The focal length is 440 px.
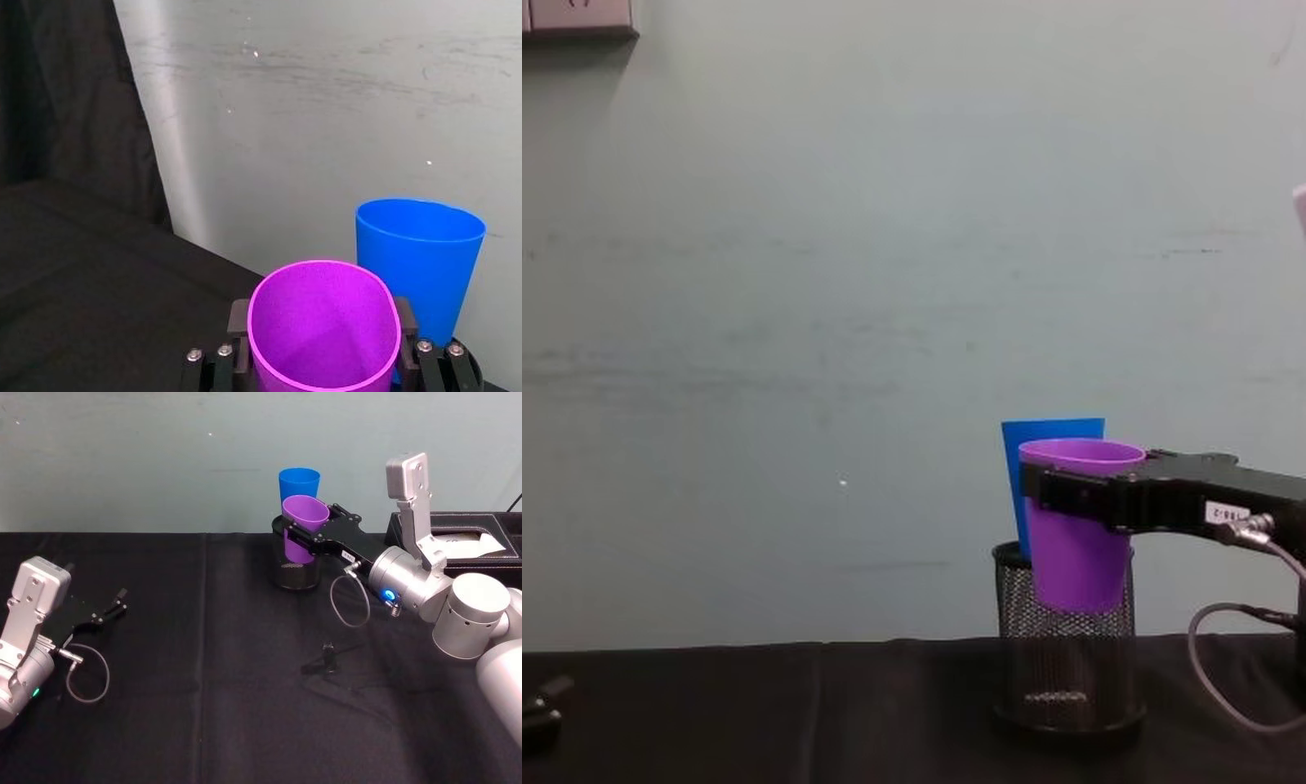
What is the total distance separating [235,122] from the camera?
0.874 m

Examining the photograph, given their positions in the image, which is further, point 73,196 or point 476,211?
point 73,196

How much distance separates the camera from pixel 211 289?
1.572ft

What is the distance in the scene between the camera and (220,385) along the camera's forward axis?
0.434 ft

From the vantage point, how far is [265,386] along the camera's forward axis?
0.141 meters

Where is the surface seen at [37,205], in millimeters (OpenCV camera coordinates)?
(-349, 14, 716)

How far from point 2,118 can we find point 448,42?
2.334ft

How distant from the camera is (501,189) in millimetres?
571

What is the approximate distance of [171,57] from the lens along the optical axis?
36.52 inches

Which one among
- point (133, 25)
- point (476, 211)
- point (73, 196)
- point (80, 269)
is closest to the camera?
point (80, 269)

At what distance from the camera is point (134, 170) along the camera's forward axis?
94.7 centimetres

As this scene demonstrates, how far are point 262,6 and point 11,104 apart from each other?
1.502 ft

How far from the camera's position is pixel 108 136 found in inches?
35.72

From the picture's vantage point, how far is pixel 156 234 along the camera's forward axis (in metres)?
0.598

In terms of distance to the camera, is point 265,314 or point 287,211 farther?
point 287,211

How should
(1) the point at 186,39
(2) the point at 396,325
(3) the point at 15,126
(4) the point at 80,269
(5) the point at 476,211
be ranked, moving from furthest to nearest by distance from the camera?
(1) the point at 186,39 → (3) the point at 15,126 → (5) the point at 476,211 → (4) the point at 80,269 → (2) the point at 396,325

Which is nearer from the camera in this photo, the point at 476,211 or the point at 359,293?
the point at 359,293

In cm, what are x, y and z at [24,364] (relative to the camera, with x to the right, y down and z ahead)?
(-20.8, 14.9, 41.2)

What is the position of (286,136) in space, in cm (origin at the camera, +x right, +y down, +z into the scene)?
(4.7, -10.8, 79.8)

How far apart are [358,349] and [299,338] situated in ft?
0.075

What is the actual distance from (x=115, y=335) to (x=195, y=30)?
2.003ft

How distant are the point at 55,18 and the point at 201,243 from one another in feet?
2.004

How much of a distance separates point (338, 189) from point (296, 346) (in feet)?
1.985
